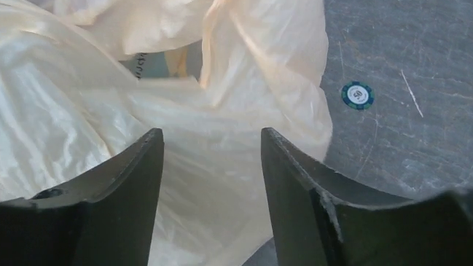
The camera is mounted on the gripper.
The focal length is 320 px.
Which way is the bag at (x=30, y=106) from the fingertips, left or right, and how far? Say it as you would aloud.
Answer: Left nine centimetres.
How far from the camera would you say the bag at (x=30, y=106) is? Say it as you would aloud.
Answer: Fifteen centimetres.
